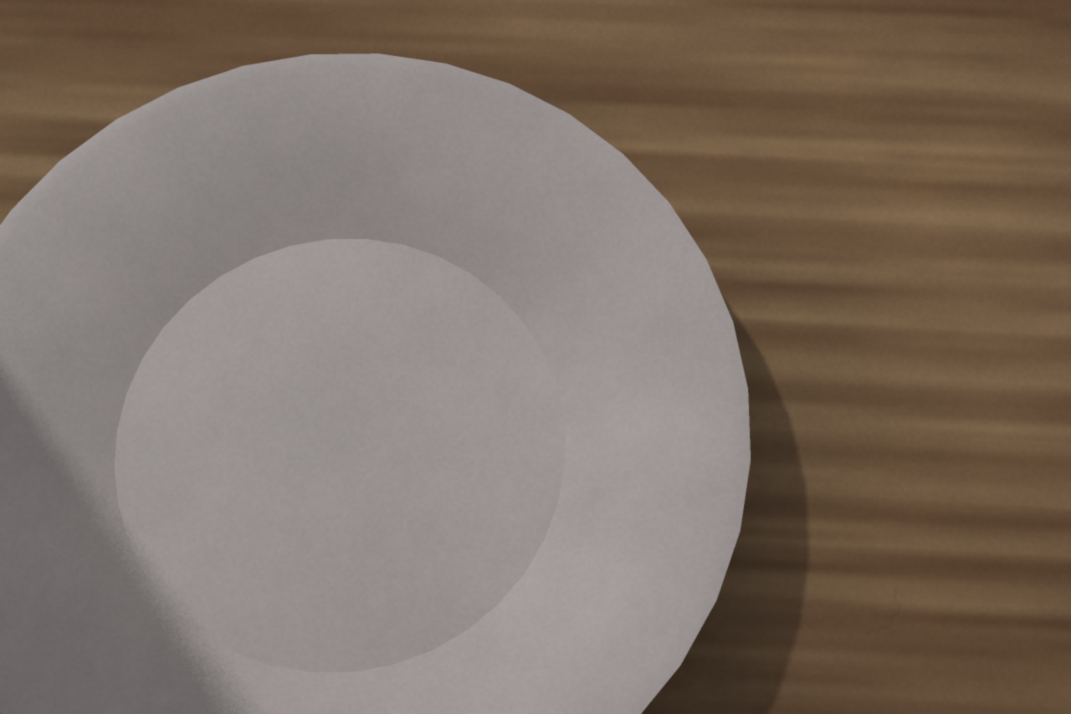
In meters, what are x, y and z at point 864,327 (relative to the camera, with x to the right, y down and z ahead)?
(0.059, -0.005, 0.352)

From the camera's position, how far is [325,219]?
1.168 ft

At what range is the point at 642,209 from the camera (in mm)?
344

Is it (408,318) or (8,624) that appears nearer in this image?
(8,624)

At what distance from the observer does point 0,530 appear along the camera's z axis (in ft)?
1.087

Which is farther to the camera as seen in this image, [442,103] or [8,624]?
[442,103]

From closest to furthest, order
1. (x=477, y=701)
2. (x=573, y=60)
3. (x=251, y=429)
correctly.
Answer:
1. (x=477, y=701)
2. (x=251, y=429)
3. (x=573, y=60)

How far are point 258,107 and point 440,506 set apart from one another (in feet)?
0.263

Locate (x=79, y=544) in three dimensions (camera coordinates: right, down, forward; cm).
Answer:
(-7.8, 3.2, 33.5)

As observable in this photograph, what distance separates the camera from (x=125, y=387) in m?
0.348

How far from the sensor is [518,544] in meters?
0.337

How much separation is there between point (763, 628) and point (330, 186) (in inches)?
4.35

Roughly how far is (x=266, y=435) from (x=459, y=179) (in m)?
0.057

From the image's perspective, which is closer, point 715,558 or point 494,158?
point 715,558

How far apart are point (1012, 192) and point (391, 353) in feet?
0.387

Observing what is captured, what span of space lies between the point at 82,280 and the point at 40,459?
0.033 metres

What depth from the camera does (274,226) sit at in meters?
0.355

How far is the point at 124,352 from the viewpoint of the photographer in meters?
0.349

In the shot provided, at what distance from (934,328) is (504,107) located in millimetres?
87

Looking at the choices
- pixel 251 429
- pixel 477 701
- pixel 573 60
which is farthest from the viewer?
pixel 573 60

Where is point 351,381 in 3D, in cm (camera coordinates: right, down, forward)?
(-3.3, 0.4, 34.8)

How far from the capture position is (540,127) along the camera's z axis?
0.350 m

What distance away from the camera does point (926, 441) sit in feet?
1.132
